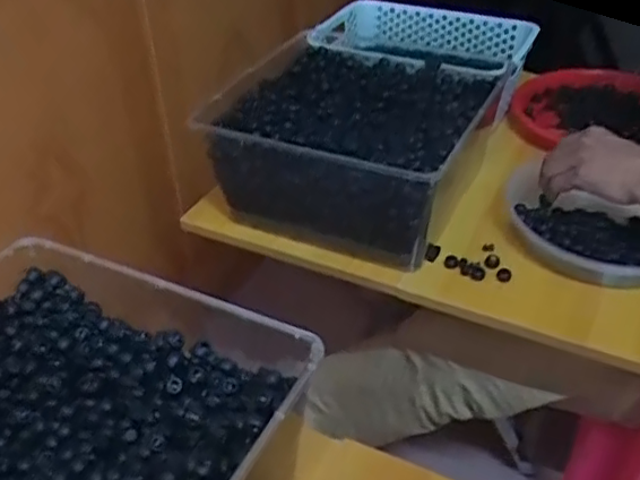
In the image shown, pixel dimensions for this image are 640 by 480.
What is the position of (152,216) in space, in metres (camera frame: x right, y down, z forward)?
(-0.305, -0.042, 1.228)

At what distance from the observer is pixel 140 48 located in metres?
1.003

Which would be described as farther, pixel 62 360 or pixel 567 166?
pixel 567 166

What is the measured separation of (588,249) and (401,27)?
1.779 ft

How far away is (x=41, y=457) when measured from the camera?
1.643 feet

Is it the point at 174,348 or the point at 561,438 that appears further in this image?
the point at 561,438

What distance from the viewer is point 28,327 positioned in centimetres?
56.7

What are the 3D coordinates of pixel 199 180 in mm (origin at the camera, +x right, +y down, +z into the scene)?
(-208, -103, 1169)

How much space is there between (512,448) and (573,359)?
1.399 ft

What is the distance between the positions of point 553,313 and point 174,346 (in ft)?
1.450

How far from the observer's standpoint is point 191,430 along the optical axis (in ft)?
1.571

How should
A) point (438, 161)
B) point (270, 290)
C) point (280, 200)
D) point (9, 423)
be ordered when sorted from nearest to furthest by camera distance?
point (9, 423) → point (438, 161) → point (280, 200) → point (270, 290)

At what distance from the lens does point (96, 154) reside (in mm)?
1141

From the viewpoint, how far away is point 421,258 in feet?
2.470

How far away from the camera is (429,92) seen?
0.861 metres

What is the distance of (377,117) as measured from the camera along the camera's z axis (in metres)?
0.853

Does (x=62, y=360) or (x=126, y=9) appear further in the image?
(x=126, y=9)

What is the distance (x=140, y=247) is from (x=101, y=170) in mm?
184

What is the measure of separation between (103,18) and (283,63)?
344 millimetres

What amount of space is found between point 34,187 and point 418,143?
1.721 ft

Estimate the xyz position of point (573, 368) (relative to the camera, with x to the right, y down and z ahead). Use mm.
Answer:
(271, 137, 721)

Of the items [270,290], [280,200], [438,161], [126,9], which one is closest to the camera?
[438,161]

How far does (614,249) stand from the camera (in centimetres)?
73.8
